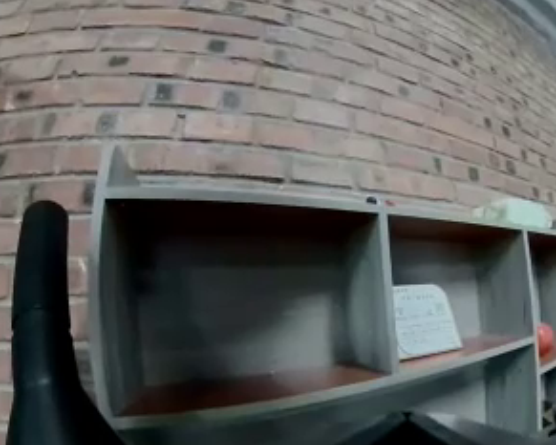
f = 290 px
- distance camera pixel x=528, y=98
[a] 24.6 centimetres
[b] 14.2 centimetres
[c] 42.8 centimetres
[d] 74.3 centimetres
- [d] 74.3 centimetres
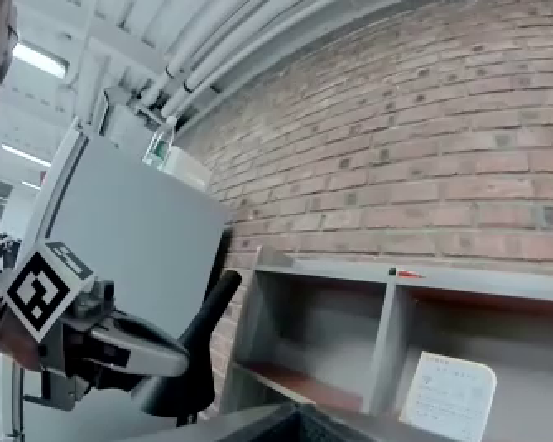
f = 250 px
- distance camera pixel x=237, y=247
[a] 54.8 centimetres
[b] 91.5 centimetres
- [b] 91.5 centimetres
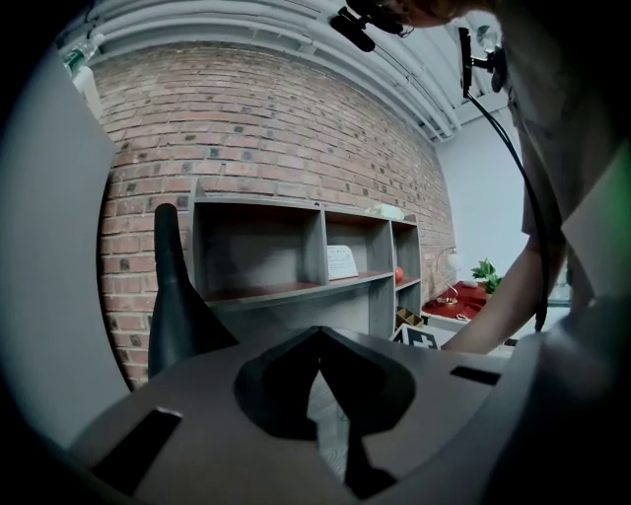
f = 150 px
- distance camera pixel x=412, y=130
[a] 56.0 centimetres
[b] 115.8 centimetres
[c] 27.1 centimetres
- [b] 115.8 centimetres
